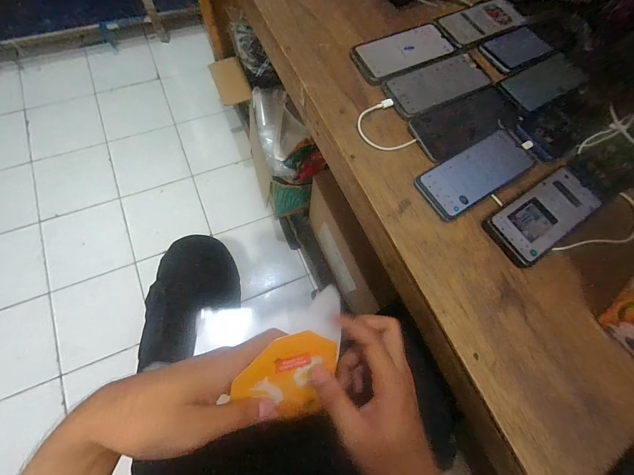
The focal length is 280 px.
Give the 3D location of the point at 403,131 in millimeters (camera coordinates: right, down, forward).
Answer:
(128, -157, 423)

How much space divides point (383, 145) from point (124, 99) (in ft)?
4.85

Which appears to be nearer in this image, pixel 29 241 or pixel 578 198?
pixel 578 198

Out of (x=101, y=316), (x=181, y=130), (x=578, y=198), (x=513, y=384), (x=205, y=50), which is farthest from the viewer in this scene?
(x=205, y=50)

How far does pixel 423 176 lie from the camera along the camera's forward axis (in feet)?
1.29

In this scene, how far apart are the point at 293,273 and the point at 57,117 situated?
1282mm

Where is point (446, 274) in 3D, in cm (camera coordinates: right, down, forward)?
(16.0, 4.6, 35.2)

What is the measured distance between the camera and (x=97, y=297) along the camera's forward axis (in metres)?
1.05

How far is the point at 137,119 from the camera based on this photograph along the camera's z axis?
1.32 m

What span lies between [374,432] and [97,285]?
1.20 meters

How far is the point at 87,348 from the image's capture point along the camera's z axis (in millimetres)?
1000

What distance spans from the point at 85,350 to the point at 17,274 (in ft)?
1.25

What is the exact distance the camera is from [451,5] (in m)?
0.54

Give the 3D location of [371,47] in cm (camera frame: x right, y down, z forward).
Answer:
(9.0, -31.5, 47.2)

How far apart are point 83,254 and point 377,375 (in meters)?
1.27

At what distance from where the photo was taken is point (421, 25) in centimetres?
50.1

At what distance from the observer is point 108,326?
1.04 meters

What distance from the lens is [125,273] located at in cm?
109.0

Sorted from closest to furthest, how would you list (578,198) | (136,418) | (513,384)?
(136,418) → (513,384) → (578,198)

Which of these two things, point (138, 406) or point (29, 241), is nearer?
point (138, 406)

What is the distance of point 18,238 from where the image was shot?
1.08 meters

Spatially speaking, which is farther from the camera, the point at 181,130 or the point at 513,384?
the point at 181,130

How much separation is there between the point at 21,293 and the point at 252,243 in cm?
82.2
